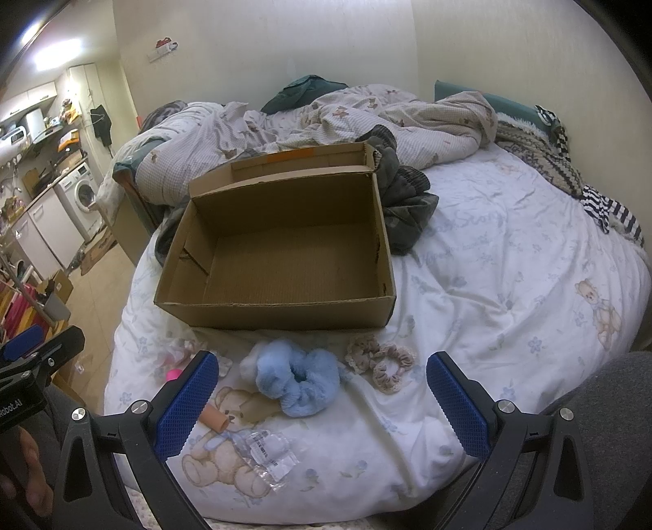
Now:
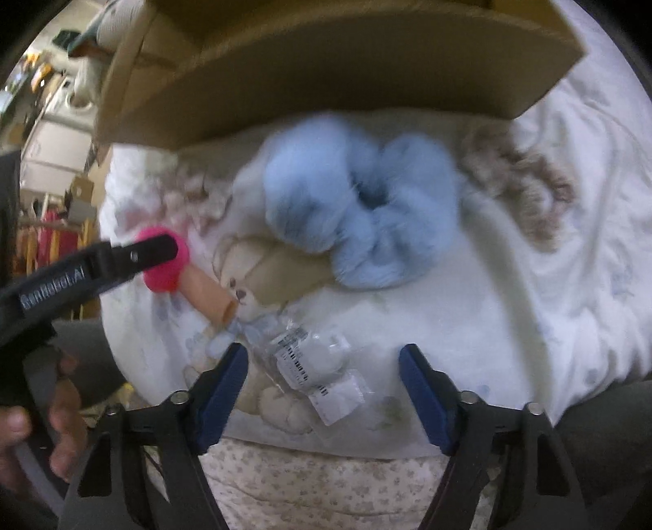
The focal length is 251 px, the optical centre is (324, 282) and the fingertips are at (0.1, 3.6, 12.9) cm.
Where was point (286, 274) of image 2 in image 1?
[258, 408]
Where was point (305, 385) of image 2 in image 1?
[265, 461]
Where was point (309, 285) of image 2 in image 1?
[269, 413]
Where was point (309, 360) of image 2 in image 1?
[269, 446]
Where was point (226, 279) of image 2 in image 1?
[223, 409]
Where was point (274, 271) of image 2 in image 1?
[252, 406]
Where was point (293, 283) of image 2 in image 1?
[261, 412]
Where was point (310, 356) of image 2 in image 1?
[269, 444]
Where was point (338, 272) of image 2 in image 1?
[283, 408]
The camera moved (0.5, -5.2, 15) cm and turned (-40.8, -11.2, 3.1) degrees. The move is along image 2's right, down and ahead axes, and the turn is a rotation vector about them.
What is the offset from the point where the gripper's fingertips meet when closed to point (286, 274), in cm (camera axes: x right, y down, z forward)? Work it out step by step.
In image 1: (258, 408)
Lens distortion: too large to triangulate
Depth ~ 13.0 cm
Right of the camera = (x - centre x) * depth / focal length = (286 - 324) * 13.0 / 251 = -2.0 cm
Down from the camera = (y - centre y) * depth / focal length = (274 - 282) * 13.0 / 251 = -0.4 cm
From the fingertips = (right, down, depth) - fingertips = (-2.0, -0.4, 13.0) - (0.1, 3.6, 12.9) = (-2.1, -4.0, 0.1) cm
Between the fingers? no
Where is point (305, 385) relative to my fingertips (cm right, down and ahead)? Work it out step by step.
In image 1: (265, 461)
Lens distortion: too large to triangulate
Depth ~ 12.6 cm
Right of the camera ~ -1.0 cm
Down from the camera ~ 5.5 cm
From the fingertips = (right, down, depth) - fingertips = (-1.0, 5.5, 12.6) - (0.1, 3.6, 12.9) = (-1.1, 1.9, -0.3) cm
Between the fingers? maybe
